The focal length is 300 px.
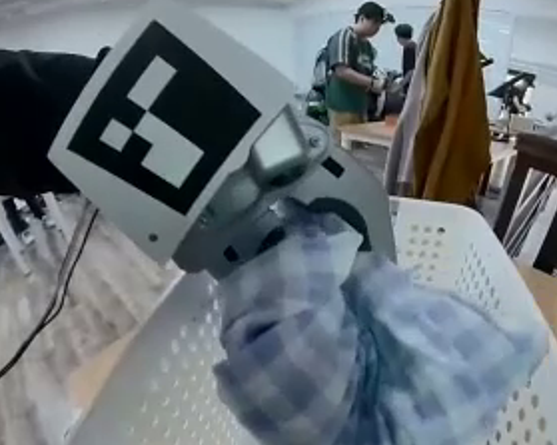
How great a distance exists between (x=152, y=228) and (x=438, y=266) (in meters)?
0.321

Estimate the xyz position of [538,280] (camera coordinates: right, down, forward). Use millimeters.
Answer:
(567, 87, 515)

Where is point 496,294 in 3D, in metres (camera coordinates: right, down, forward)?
(0.200, 0.055, 0.229)

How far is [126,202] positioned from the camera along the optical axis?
0.144 metres

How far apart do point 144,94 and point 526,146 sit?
79.7 centimetres

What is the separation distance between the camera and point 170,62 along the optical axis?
0.437 ft

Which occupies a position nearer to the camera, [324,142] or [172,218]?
[172,218]

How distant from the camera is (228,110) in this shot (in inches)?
5.68

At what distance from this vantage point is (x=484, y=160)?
2.703ft

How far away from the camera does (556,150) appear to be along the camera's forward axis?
21.79 inches

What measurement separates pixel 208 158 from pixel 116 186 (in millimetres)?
44

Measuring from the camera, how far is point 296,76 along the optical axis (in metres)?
6.399

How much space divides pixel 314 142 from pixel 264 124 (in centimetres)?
3.9

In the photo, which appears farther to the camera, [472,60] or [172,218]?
[472,60]

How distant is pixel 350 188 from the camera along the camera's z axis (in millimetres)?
182

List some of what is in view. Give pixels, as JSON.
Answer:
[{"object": "cloth", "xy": [356, 352]}]

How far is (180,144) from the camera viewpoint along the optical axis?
0.471ft
